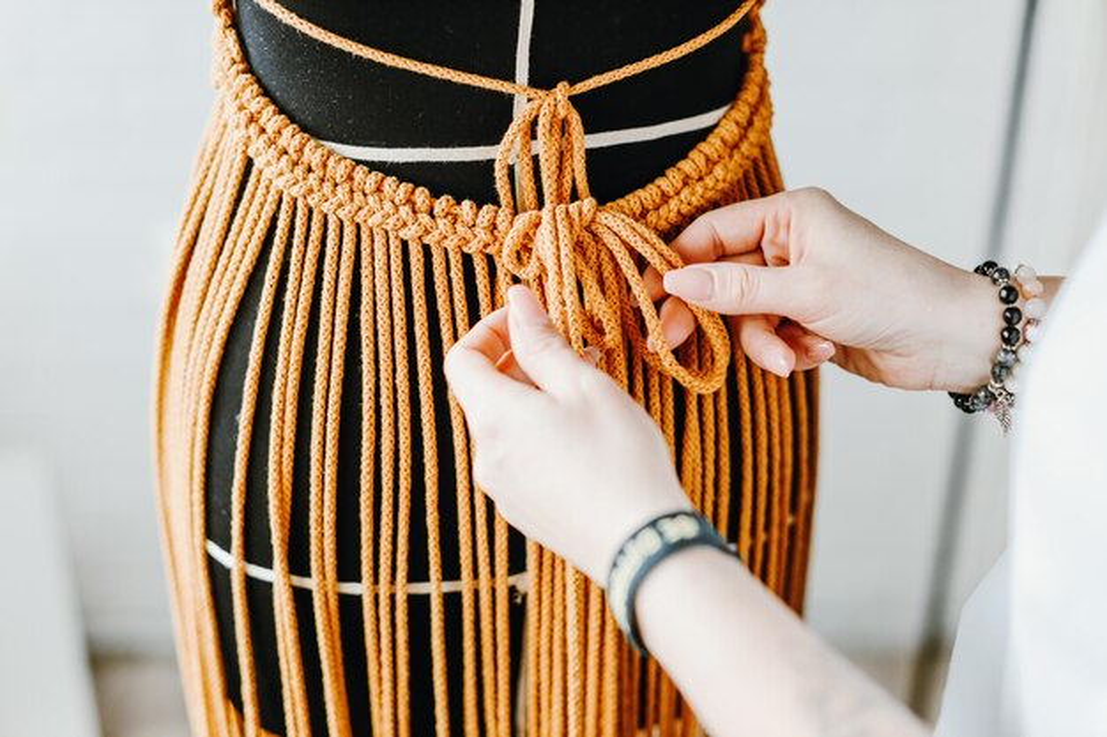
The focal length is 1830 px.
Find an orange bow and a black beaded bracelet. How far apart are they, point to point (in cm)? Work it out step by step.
Orange bow: pixel (591, 248), depth ~ 79.0 cm
Black beaded bracelet: pixel (1007, 340), depth ~ 85.6 cm
Offset across the image ~ 19.9 cm
Depth offset = 85.6 - 79.0 = 6.6 cm
Straight-line distance = sqrt(offset across the image**2 + depth offset**2) = sqrt(19.9**2 + 6.6**2) = 21.0 cm
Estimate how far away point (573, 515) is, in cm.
70.5
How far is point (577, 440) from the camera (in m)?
0.707
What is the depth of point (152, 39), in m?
1.141
